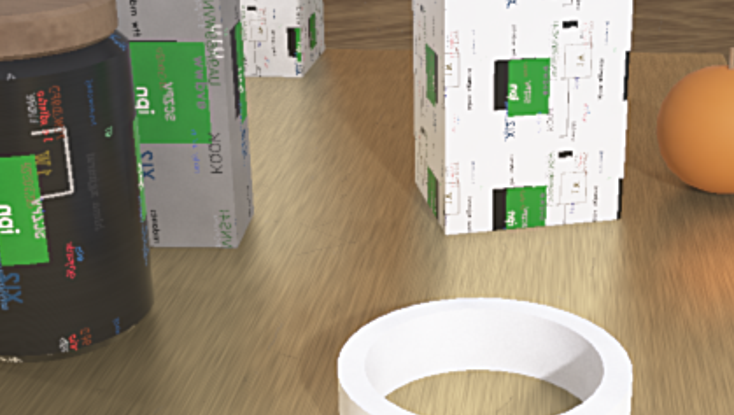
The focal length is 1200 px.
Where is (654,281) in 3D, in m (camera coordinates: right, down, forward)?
(0.117, 0.030, 0.492)

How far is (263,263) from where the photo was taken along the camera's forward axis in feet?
1.70

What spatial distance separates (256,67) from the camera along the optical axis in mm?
795

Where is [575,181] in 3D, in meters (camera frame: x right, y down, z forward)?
(0.094, -0.012, 0.541)

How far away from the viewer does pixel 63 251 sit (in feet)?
1.39

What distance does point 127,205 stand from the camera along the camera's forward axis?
1.443 ft

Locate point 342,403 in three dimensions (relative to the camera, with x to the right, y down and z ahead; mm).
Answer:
(-8, 61, 376)

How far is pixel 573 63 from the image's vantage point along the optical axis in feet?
1.71

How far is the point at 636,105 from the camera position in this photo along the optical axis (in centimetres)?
71.5

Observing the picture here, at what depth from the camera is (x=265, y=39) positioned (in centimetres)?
78.7

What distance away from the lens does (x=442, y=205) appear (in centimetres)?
54.3

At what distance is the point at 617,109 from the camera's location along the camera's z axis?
53.2 cm
